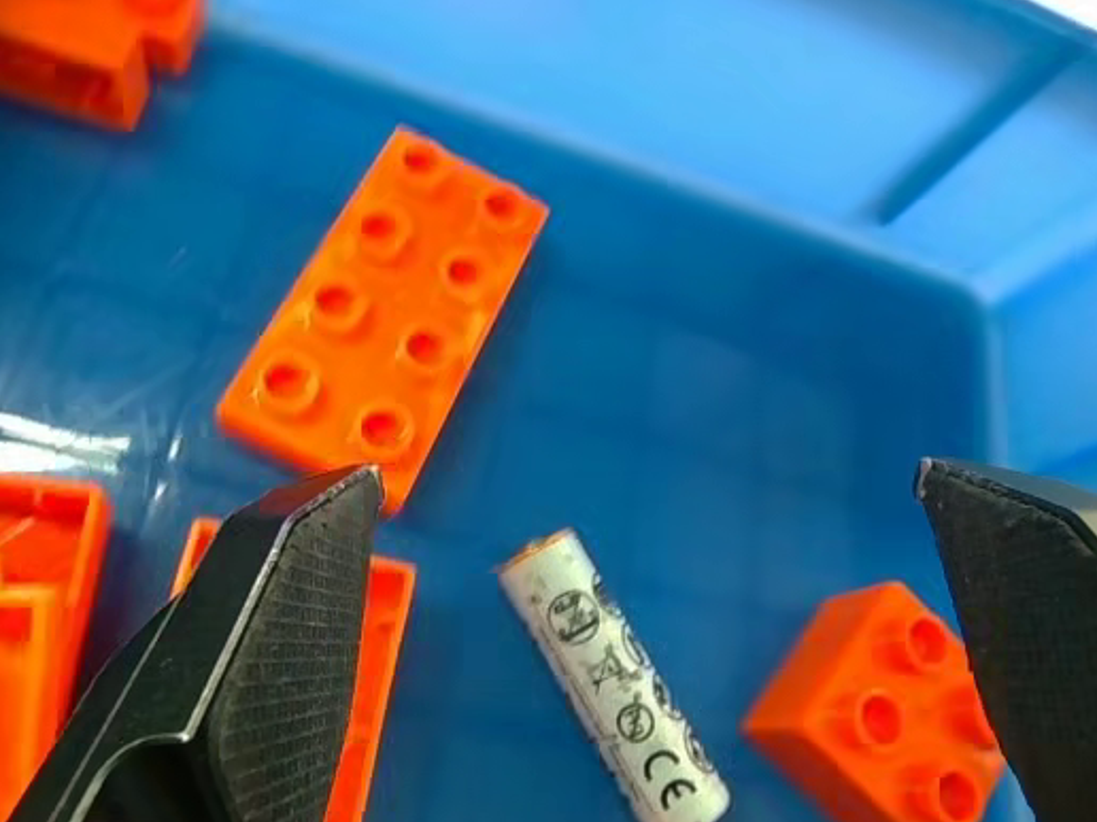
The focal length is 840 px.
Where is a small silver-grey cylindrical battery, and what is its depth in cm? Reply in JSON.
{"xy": [613, 687], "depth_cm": 12.1}
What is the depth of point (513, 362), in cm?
15.1
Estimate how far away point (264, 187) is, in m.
0.147
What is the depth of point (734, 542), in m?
0.152
